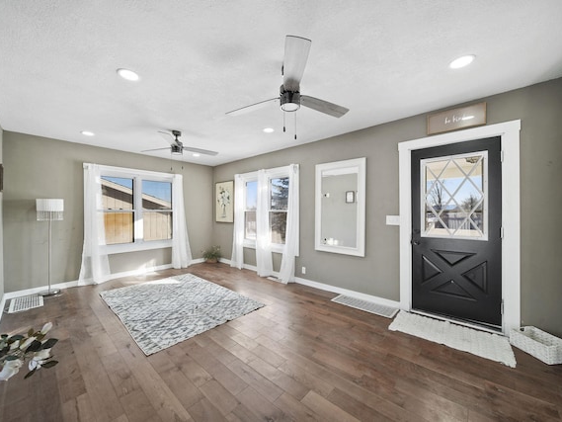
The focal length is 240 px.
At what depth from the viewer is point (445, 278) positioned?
301cm

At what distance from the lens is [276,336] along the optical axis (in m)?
2.59

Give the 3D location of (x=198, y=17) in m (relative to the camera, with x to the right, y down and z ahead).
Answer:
(-0.55, -1.27, 1.57)

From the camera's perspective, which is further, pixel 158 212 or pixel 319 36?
pixel 158 212

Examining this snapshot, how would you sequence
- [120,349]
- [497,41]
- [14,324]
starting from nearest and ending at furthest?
1. [497,41]
2. [120,349]
3. [14,324]

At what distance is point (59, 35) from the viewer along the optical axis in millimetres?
1683

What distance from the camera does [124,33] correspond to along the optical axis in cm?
169

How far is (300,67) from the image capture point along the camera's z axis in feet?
5.64

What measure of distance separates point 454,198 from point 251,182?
3780 mm

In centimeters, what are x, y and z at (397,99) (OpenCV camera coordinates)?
(130, -125, 276)

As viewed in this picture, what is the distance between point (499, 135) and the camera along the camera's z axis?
270 cm

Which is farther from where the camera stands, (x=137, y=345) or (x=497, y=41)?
(x=137, y=345)

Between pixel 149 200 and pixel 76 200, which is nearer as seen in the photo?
pixel 76 200

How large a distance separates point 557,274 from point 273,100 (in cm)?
314

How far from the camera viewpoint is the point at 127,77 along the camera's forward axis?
222cm

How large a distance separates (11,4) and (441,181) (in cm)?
409

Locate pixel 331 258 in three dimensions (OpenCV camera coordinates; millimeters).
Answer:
(826, 789, 4061)

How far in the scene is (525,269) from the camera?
2.56 metres

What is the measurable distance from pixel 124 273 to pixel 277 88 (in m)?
4.60

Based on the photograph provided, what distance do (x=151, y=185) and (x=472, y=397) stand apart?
5.80 m

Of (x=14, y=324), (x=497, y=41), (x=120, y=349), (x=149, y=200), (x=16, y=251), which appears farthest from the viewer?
(x=149, y=200)

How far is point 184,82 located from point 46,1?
1.03 m

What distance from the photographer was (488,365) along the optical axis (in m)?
2.18
